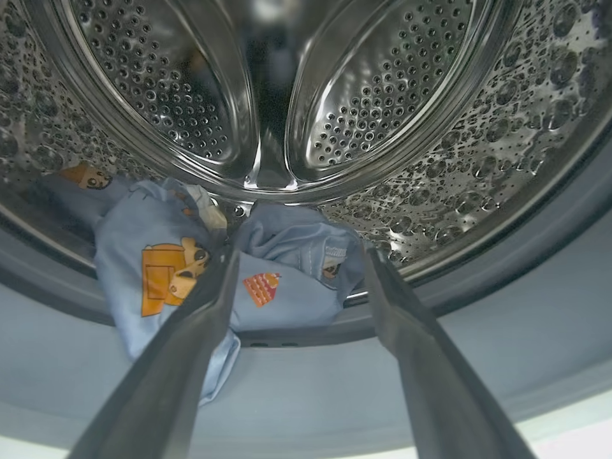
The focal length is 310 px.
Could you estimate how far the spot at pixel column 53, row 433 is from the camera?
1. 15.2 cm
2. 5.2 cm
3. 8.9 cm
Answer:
1.
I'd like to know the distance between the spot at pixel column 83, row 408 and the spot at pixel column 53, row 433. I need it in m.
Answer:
0.016 m
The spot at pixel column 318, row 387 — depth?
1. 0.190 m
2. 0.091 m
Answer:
1.
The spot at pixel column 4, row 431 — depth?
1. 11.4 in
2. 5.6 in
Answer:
2.
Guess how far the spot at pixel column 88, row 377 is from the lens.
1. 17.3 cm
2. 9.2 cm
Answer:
1.
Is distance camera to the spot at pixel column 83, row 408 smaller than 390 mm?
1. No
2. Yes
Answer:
2.
